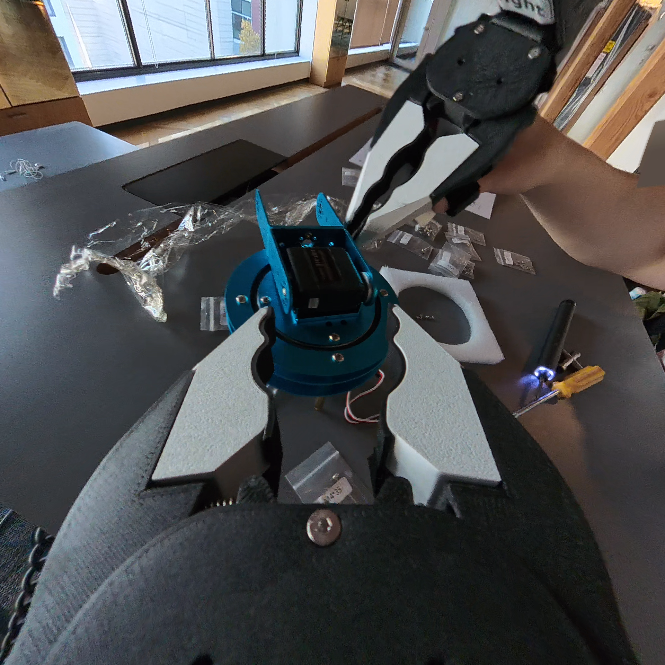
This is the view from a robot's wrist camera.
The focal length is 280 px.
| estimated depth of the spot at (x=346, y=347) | 170 mm |
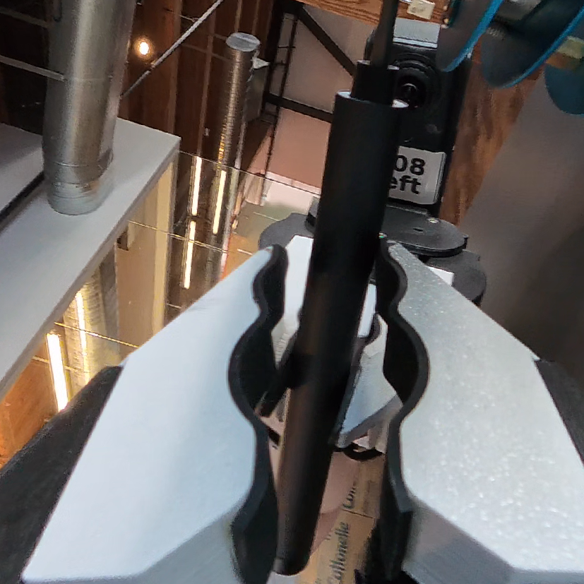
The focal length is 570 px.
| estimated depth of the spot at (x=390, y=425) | 181 mm |
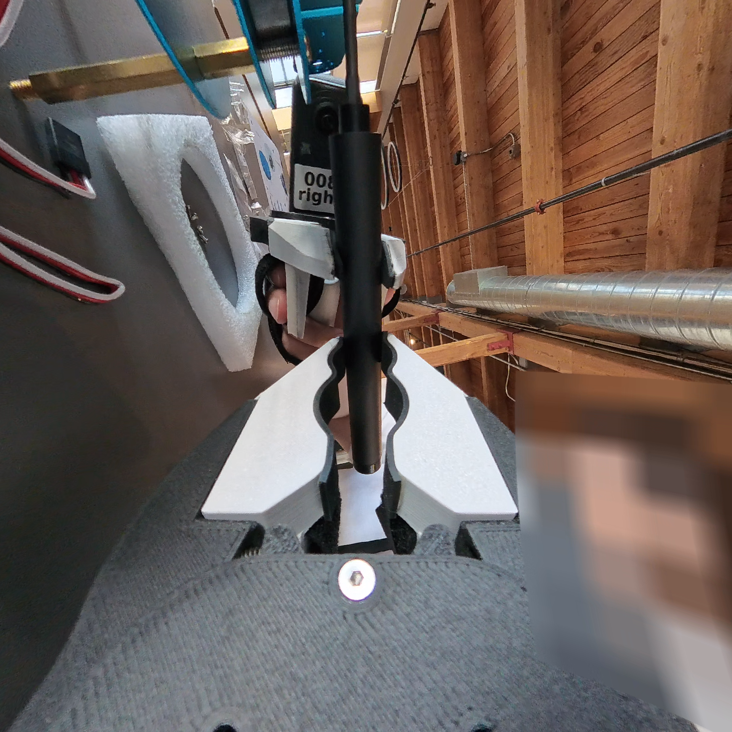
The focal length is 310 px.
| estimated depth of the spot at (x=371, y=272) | 112 mm |
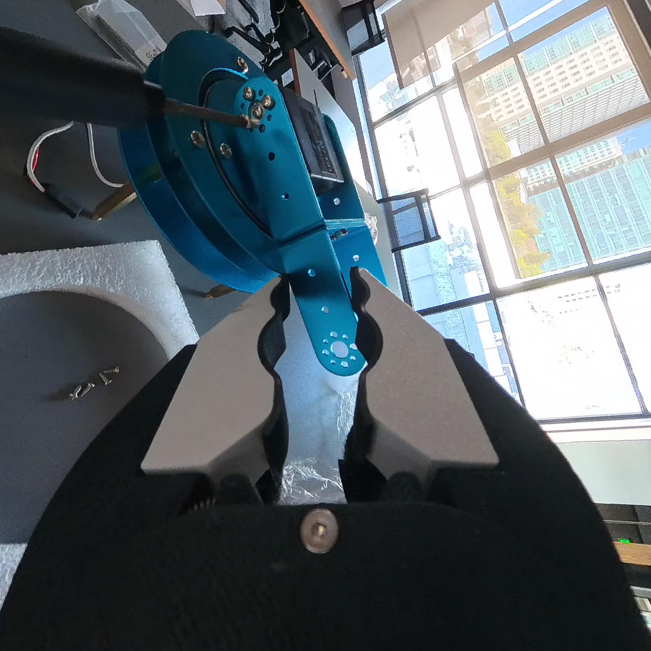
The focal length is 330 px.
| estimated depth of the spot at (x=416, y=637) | 43 mm |
